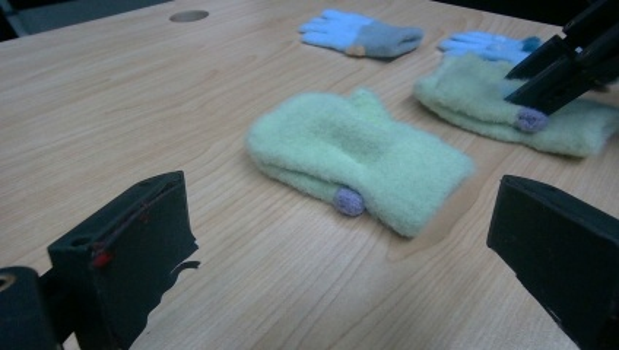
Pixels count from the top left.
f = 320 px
What is the depth value of the glove at <351, 32>? A rough figure will do. Use a full sentence.
In this image, the depth of the glove at <351, 32> is roughly 32 centimetres.
how far apart the purple pom-pom at <349, 204> and the glove at <351, 32>
A rough figure will do. Use a full sentence.
The straight-line distance between the purple pom-pom at <349, 204> and the glove at <351, 32> is 23 centimetres.
Range to the purple pom-pom at <349, 204>? A rough figure will do. Use a full sentence.
In this image, the depth of the purple pom-pom at <349, 204> is roughly 15 centimetres.
